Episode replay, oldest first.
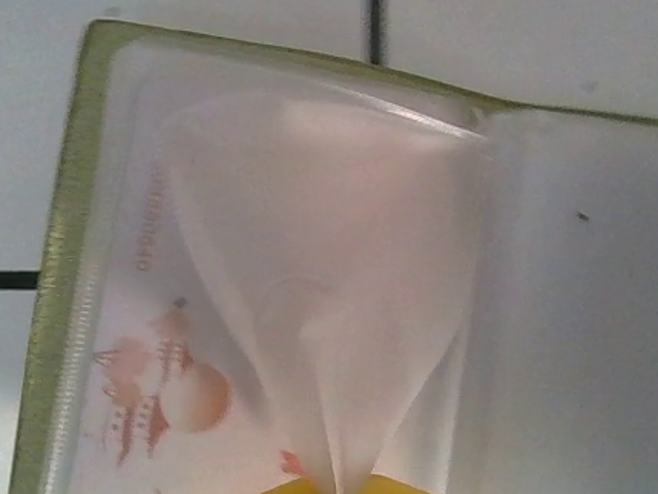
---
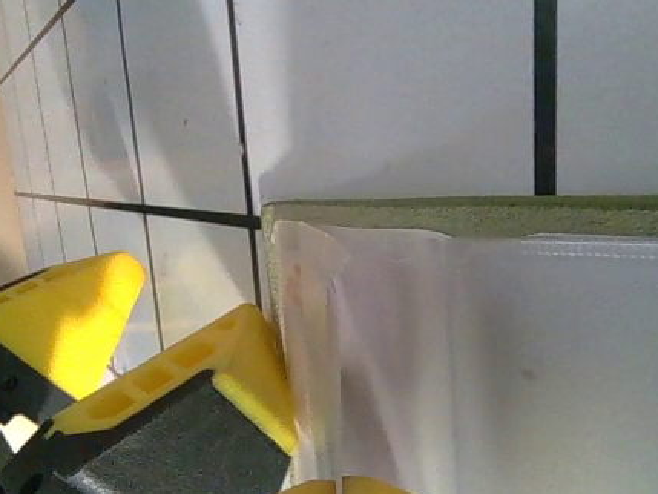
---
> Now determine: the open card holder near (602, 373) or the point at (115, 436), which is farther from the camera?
I'd go with the point at (115, 436).
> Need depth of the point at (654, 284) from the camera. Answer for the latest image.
Somewhere near 79 mm.
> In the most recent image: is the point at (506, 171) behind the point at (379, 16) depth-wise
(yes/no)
No
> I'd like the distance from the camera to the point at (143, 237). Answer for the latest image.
The camera is 265 mm from the point at (143, 237).
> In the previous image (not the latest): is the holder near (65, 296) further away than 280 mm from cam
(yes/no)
No
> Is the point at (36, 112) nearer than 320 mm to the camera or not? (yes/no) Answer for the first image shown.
Yes
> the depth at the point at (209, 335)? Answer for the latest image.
Its depth is about 156 mm.
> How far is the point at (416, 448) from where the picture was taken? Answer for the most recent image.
Roughly 116 mm from the viewpoint.
